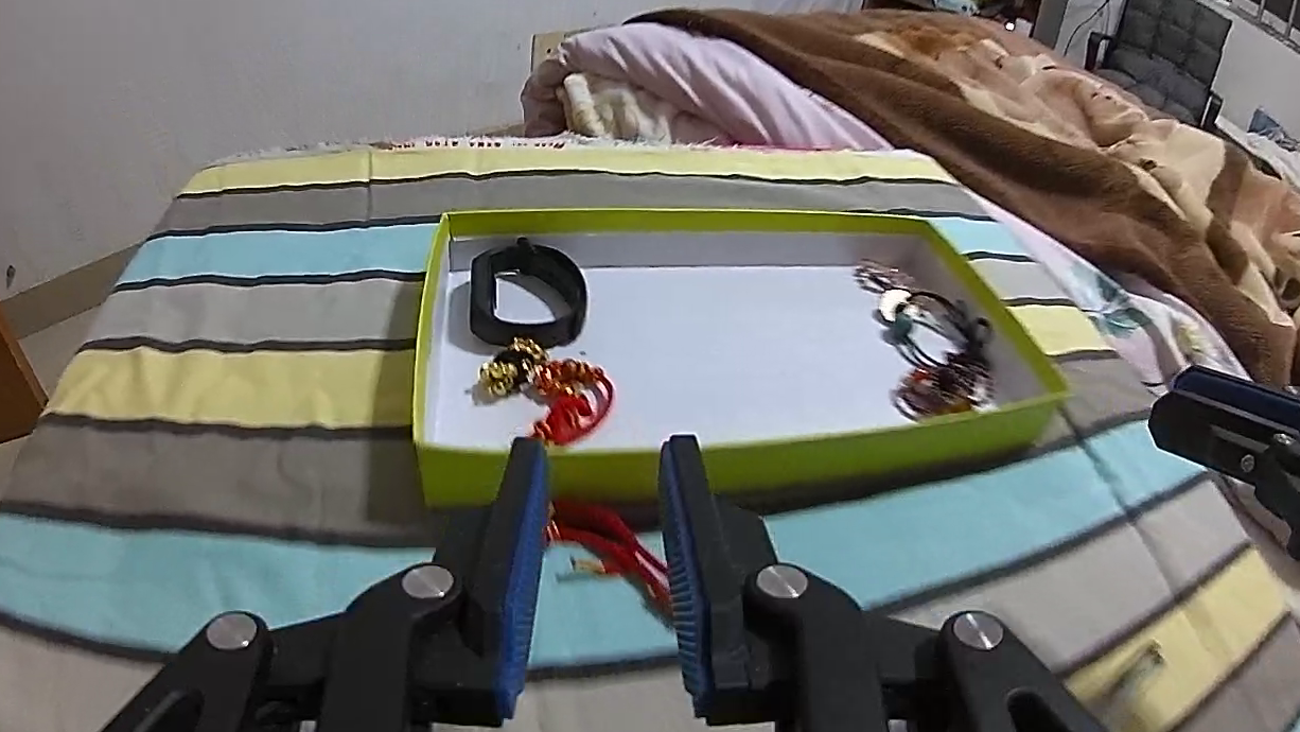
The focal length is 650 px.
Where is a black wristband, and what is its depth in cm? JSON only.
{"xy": [524, 260], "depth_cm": 32.0}
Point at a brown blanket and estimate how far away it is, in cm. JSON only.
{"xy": [1142, 193], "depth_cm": 59.2}
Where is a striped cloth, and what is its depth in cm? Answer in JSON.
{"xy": [217, 451], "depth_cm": 21.9}
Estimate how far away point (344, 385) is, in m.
0.26
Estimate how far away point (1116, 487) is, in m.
0.23
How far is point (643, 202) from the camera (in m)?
0.40
